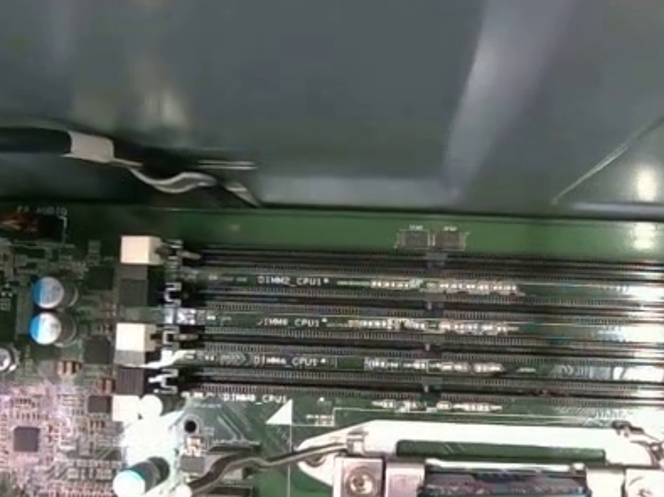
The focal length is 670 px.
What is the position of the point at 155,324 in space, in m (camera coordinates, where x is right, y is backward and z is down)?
(-0.042, -0.162, 0.018)

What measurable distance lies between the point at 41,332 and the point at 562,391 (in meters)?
0.132

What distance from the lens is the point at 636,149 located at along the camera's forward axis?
11.2cm

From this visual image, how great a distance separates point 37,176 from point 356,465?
0.328 ft

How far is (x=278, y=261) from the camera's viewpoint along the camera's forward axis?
173 millimetres

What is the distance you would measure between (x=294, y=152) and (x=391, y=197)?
3.9 centimetres

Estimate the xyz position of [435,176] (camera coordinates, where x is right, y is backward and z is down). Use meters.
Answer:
(0.022, -0.141, -0.015)

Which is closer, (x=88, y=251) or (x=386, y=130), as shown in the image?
(x=386, y=130)

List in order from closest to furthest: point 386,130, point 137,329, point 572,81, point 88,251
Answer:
point 572,81 < point 386,130 < point 137,329 < point 88,251

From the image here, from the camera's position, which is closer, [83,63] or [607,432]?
[83,63]

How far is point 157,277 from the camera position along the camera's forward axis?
0.536 ft

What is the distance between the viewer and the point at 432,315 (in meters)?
0.168

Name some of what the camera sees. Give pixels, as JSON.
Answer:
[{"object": "thin wire lever", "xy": [235, 462]}]

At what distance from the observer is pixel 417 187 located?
15.3 cm

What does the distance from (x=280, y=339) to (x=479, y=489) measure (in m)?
0.063

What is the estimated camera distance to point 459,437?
16.4 cm

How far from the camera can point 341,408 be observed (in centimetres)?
16.9

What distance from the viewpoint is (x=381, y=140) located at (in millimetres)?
120
